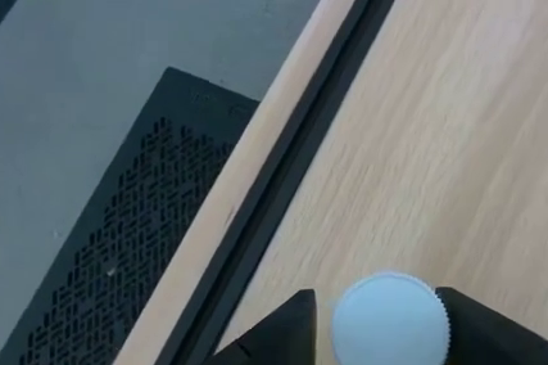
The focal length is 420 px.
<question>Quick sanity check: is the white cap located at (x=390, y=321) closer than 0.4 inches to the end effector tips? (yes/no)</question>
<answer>no</answer>
